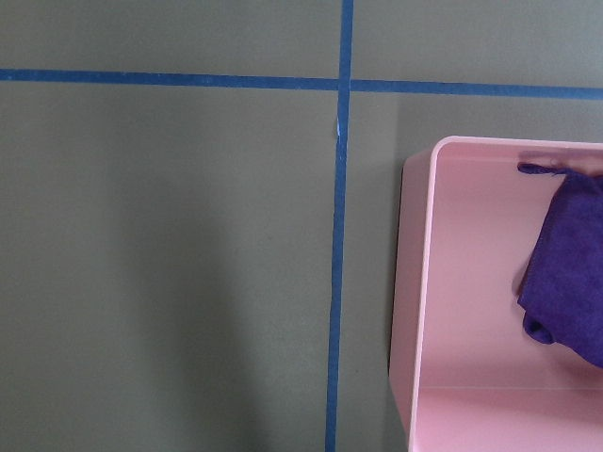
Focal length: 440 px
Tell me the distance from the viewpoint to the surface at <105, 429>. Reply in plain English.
The depth at the surface at <105, 429> is 41.7 centimetres.

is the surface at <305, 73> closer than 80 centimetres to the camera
Yep

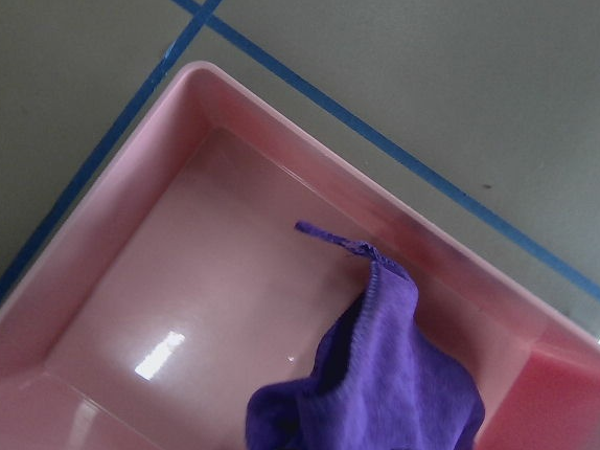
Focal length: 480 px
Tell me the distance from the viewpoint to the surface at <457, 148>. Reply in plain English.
The depth at the surface at <457, 148> is 38.4 centimetres.

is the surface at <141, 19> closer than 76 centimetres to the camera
Yep

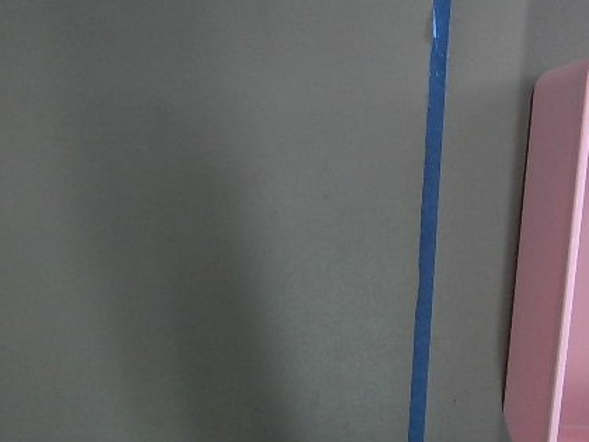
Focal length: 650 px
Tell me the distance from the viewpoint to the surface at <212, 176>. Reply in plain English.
The depth at the surface at <212, 176> is 38.6 centimetres.

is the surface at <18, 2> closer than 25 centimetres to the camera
Nope

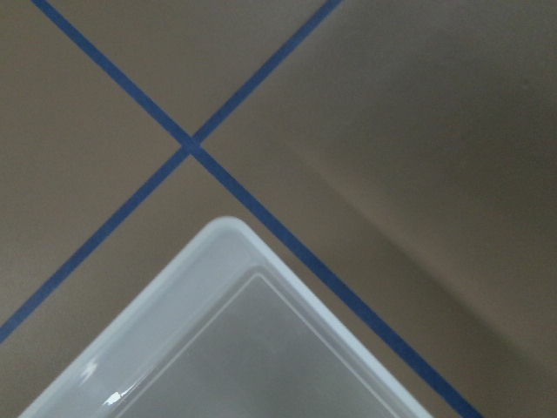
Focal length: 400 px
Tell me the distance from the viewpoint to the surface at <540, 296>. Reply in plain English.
The depth at the surface at <540, 296> is 27.1 centimetres.

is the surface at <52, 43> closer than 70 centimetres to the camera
Yep

